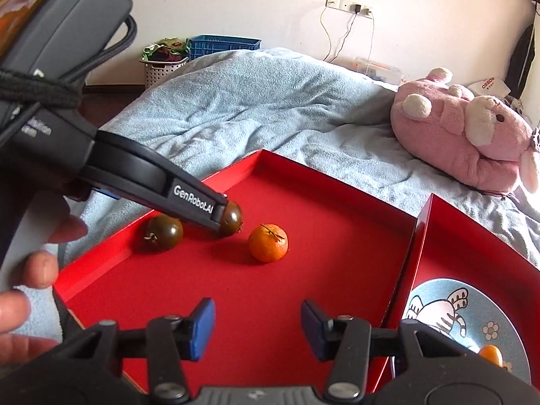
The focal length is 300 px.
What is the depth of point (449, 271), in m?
0.324
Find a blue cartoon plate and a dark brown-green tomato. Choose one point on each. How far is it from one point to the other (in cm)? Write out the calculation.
Blue cartoon plate: at (451, 307), depth ≈ 28.0 cm
Dark brown-green tomato: at (163, 231), depth ≈ 28.1 cm
Gap in the image plane ≈ 32.5 cm
Depth gap = 28.1 - 28.0 = 0.1 cm
Total distance = √(gap in the image plane² + depth gap²) = √(32.5² + 0.1²) = 32.5 cm
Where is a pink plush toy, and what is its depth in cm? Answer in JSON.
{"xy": [476, 139], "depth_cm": 49.1}
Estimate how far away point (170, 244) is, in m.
0.287
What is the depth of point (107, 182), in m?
0.101
